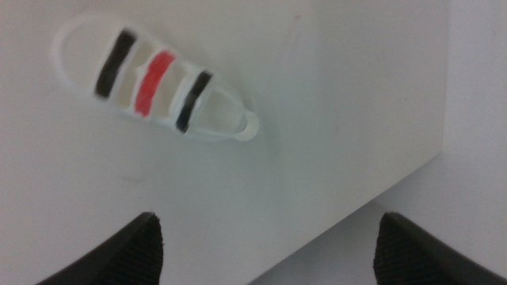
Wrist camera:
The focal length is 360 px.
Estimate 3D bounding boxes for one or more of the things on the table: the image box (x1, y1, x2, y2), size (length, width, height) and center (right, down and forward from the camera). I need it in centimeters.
1. clear plastic bottle: [52, 15, 259, 141], [12.9, 4.9, 4.9], [-4.9, -3.2, 22.4] cm

